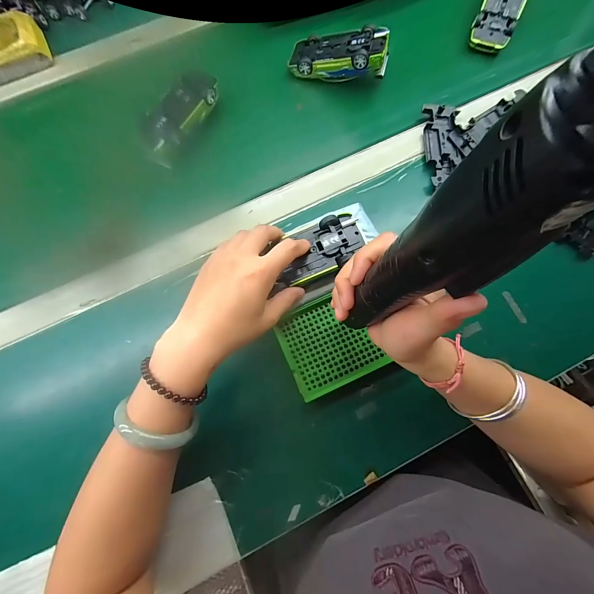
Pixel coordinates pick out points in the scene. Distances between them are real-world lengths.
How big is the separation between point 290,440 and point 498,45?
0.601m

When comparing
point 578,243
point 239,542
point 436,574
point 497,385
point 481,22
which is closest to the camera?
point 436,574

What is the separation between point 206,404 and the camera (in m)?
0.297

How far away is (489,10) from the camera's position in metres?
0.389

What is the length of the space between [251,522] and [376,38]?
1.910ft

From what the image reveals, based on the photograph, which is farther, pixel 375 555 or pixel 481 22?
pixel 481 22

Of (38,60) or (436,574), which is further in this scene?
(38,60)

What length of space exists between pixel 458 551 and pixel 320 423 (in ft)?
0.475

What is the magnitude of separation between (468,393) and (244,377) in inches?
8.97

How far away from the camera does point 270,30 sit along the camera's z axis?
1.397 ft

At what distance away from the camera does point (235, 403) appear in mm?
315

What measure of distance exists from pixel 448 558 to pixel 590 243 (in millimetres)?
361

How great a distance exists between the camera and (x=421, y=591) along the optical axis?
0.547ft

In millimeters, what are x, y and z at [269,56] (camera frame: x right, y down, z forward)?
(-41, -356, 410)

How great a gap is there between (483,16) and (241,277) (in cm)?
51.7

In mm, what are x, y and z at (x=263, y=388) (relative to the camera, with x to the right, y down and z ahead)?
(-40, 110, 333)

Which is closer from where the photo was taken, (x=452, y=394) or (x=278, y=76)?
(x=452, y=394)

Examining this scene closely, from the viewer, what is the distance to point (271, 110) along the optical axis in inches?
15.59

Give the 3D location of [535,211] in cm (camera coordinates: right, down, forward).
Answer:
(7.1, -2.5, 8.2)

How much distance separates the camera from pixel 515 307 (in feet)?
1.026

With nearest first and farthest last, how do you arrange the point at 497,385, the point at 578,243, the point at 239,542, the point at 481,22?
1. the point at 497,385
2. the point at 239,542
3. the point at 578,243
4. the point at 481,22

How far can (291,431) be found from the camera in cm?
32.8

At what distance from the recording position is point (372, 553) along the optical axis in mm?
184
